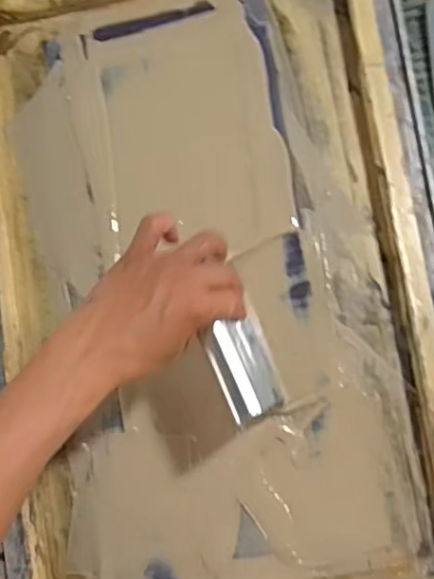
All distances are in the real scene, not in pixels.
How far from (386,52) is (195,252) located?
10.21 inches

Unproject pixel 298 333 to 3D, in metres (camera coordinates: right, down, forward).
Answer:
(0.072, 0.040, 0.563)

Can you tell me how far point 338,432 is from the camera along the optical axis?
54.5 centimetres

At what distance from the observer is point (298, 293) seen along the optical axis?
1.867ft

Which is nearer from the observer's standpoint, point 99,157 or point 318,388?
point 318,388

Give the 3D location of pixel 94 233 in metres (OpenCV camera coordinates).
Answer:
(-0.115, -0.050, 0.596)

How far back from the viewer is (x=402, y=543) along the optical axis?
521 millimetres

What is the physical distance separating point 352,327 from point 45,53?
0.392 metres

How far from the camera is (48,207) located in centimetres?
61.0

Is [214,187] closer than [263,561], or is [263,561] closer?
[263,561]

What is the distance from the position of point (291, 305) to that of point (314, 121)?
0.170 metres

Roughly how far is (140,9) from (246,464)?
1.431 ft

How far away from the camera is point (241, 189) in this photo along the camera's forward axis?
590mm

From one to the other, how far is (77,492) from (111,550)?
0.195 feet

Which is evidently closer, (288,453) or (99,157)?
(288,453)

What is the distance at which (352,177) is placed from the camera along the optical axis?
57.7 cm

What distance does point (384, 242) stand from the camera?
0.564 m

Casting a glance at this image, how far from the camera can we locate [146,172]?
0.603 meters

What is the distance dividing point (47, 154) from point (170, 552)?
38.6cm

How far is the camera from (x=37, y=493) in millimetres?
564

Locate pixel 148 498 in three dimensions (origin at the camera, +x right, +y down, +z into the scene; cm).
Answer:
(-6.2, 18.7, 55.4)

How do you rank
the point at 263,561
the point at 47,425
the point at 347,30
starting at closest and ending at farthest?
the point at 47,425 → the point at 263,561 → the point at 347,30

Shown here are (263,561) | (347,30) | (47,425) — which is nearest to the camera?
(47,425)
